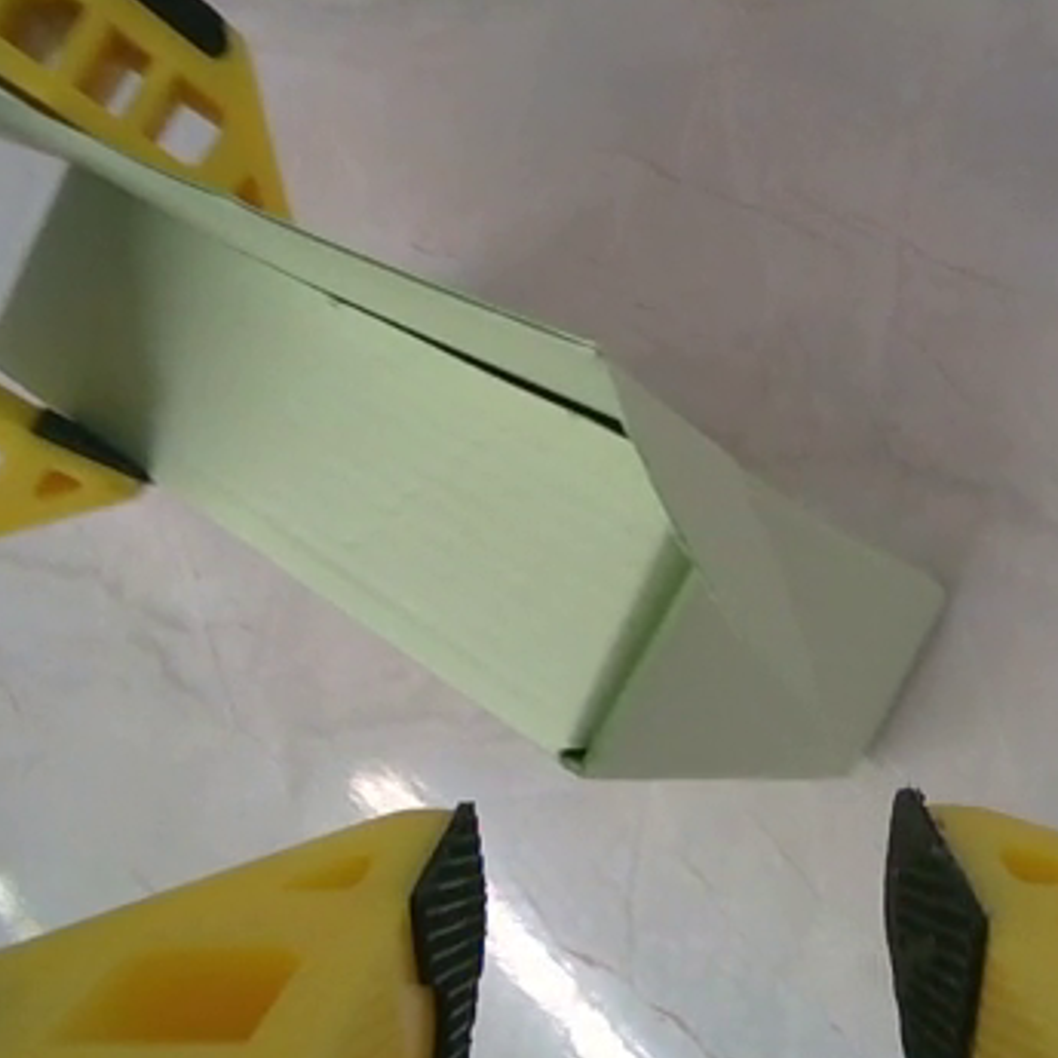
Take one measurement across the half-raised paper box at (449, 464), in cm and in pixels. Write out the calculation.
True size ≈ 17.7 cm
Edges: (58, 196), (864, 750)
Size in pixels = √((864 - 58)² + (750 - 196)²) = 978 px
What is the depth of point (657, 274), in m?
0.281
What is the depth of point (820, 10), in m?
0.278
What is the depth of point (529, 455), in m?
0.156
